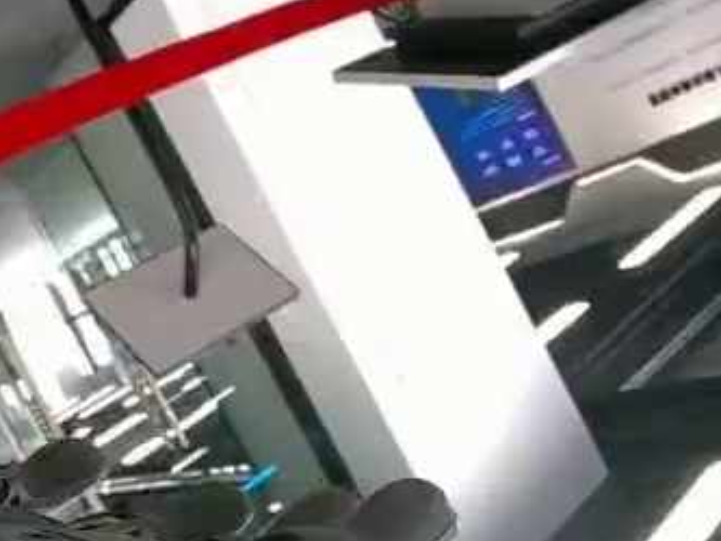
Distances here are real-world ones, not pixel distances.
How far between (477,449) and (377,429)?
447mm

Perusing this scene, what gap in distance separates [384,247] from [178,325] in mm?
2353

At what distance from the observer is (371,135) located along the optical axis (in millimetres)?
3943

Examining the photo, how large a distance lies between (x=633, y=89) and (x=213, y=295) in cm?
701.3

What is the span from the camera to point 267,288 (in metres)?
1.583

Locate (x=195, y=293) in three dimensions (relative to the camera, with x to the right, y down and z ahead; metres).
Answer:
(-0.281, 0.038, 1.554)

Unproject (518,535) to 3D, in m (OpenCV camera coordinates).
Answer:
(0.616, 1.071, 3.893)

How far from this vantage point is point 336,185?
3756 millimetres

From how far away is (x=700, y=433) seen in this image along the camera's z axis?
172.89 inches

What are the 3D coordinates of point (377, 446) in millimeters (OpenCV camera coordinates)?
(51, 694, 3722)

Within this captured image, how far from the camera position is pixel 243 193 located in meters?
3.631

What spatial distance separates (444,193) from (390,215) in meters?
0.335

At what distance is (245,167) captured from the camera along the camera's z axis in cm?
355.2

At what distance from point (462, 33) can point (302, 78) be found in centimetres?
247.9

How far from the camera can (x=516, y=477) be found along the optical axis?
395.2cm

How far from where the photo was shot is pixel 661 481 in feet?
13.856

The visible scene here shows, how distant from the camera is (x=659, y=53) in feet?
25.458
